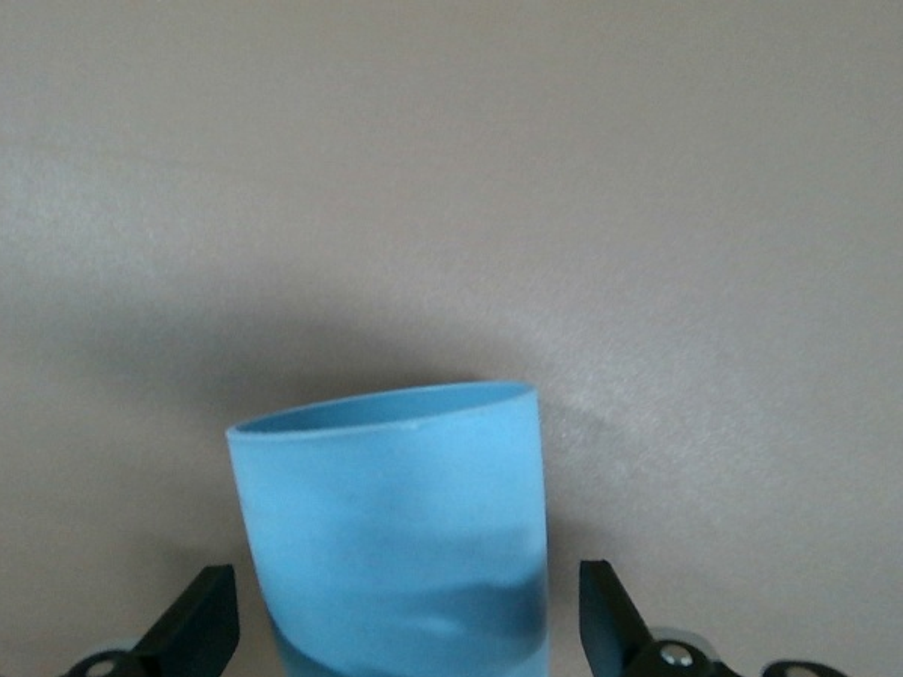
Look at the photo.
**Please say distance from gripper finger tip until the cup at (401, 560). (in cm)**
Around 4.6cm, I'd say.

